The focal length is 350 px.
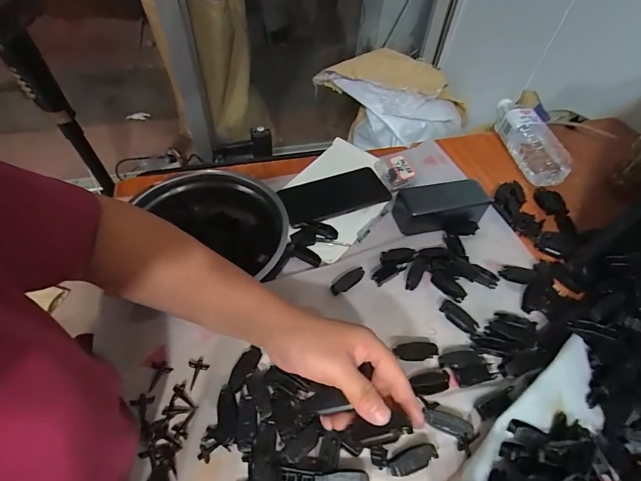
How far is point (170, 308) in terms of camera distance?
0.304 metres

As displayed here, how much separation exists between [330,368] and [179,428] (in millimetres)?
191

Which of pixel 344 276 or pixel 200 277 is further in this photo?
pixel 344 276

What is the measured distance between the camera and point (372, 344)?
27.6 cm

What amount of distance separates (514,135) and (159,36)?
103.1cm

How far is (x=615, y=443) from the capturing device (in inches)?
13.32

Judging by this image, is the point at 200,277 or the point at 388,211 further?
the point at 388,211

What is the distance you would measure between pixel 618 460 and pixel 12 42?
110.2cm

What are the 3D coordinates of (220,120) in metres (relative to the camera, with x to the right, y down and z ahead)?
(-0.358, -0.434, 1.256)

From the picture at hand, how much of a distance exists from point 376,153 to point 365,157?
0.130 ft

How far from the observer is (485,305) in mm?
439

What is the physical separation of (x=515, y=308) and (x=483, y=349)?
86 millimetres

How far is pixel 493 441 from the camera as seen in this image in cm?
32.6

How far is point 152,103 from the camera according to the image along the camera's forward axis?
171.4 cm

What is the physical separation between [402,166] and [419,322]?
243mm

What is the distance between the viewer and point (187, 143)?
146.7 centimetres

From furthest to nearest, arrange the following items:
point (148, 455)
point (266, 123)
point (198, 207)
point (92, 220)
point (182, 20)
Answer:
point (266, 123), point (182, 20), point (198, 207), point (148, 455), point (92, 220)

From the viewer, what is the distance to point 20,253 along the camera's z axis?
0.231 meters

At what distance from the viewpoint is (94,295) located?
45.6 cm

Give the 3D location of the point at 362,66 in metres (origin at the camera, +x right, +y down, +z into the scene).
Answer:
(0.136, -0.547, 1.085)

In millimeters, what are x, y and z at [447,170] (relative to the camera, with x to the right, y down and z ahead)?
(216, -118, 583)

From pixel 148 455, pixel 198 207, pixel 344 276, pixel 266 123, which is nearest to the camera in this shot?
pixel 148 455
